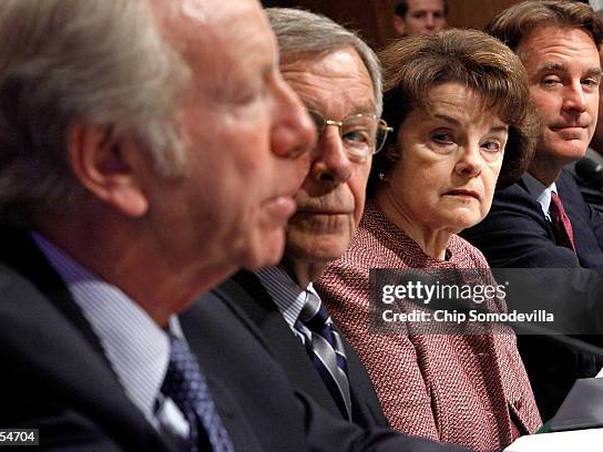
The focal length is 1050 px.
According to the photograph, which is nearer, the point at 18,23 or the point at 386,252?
the point at 18,23

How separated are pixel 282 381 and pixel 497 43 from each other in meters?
1.26

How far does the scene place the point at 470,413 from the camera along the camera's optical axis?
1975 millimetres

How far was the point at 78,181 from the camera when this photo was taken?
3.08 ft

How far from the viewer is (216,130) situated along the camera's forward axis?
962 mm

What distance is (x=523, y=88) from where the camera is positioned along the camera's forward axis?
2.26m

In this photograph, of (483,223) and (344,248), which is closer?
(344,248)

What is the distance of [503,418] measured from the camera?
2060mm

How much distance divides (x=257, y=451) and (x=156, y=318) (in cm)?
19

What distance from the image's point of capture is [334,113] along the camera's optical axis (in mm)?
1704

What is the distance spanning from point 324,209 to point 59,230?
796 millimetres

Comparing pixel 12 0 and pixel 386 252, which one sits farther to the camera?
pixel 386 252

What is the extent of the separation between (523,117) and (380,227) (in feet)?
1.47

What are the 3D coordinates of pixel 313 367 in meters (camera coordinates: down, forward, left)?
(0.20, 1.51, -0.02)

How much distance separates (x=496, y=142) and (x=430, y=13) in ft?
11.1

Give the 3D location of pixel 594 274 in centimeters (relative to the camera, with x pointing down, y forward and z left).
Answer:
(13, 284, -79)

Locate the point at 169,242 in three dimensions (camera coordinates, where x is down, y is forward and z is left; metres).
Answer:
(0.01, 0.97, 0.12)

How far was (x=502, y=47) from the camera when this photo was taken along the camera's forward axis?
2263mm

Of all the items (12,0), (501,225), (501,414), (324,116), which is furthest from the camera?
(501,225)

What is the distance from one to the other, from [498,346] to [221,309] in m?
1.01

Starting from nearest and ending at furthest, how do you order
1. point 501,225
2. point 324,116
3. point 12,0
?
point 12,0
point 324,116
point 501,225

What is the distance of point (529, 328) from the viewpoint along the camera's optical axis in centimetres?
250
